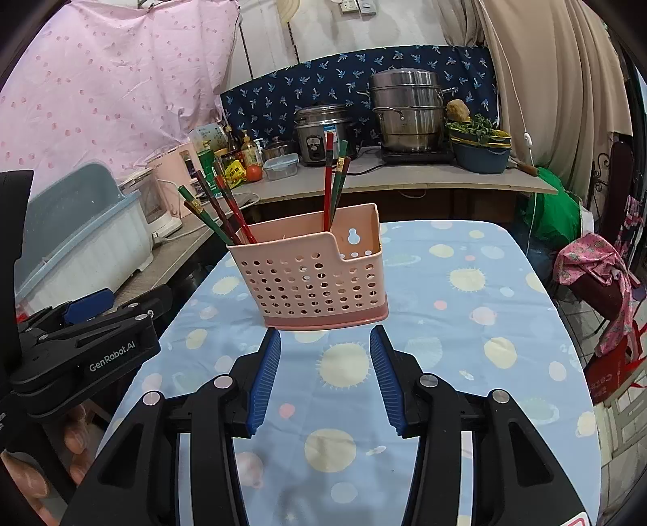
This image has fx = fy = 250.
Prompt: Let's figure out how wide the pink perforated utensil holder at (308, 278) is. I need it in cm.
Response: About 17.7 centimeters across.

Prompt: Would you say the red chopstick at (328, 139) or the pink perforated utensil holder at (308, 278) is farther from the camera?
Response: The pink perforated utensil holder is the more distant one.

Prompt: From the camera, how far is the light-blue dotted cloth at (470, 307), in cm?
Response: Close to 31.1 centimeters.

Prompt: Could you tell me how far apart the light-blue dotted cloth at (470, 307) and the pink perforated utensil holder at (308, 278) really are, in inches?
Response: Just about 9.0 inches.

